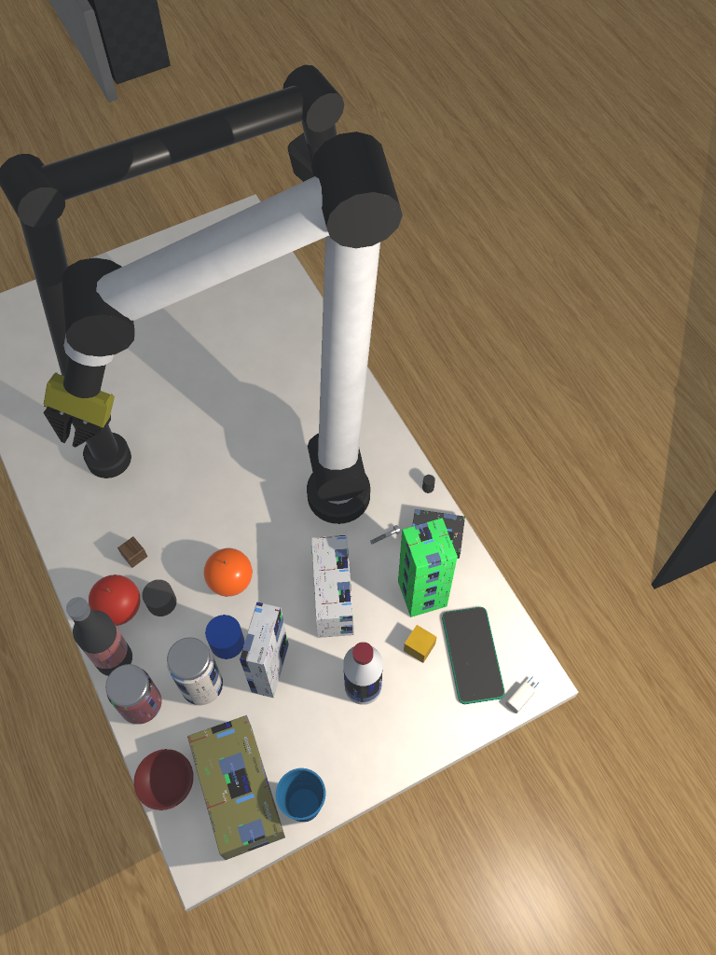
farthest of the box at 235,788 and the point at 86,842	point at 86,842
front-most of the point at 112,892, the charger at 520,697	charger at 520,697
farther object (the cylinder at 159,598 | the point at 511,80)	point at 511,80
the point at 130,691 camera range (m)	1.43
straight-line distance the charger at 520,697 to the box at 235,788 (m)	0.46
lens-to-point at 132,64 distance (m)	3.07
